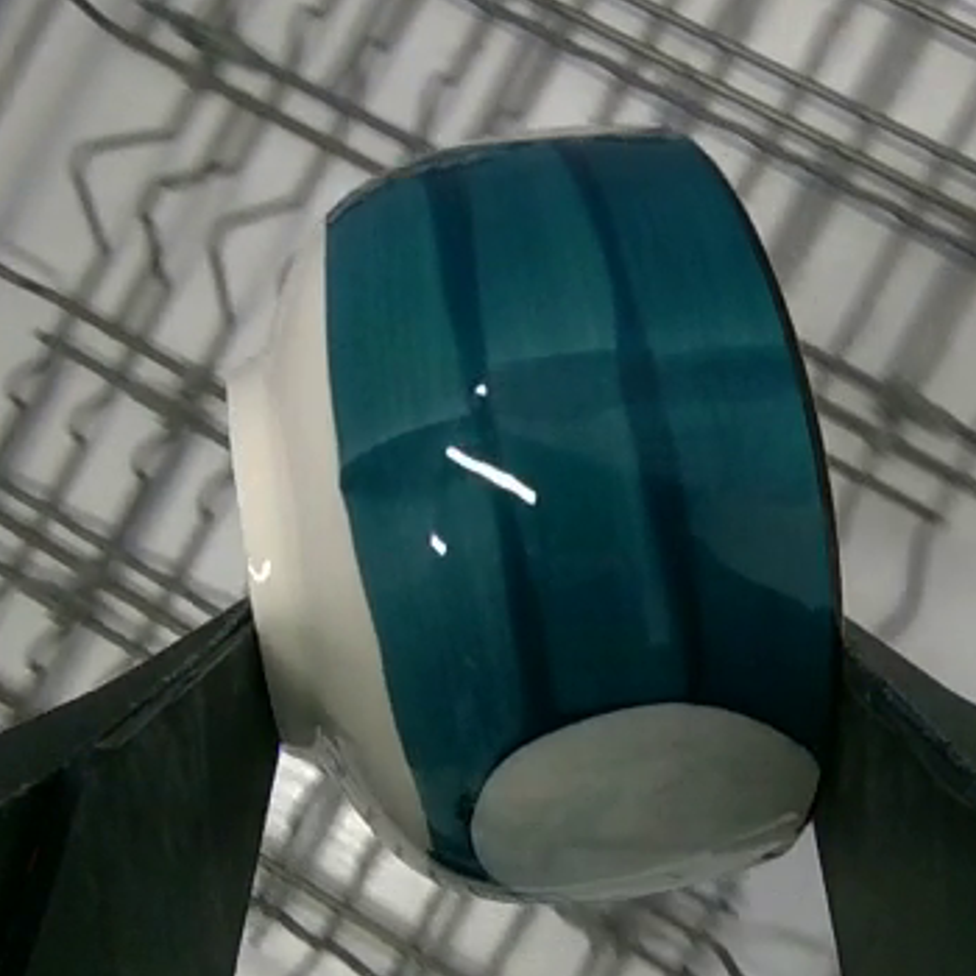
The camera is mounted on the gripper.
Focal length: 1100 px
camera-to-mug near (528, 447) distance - 4.2 inches.
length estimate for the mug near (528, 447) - 3.5 inches.
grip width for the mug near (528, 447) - 2.5 inches.
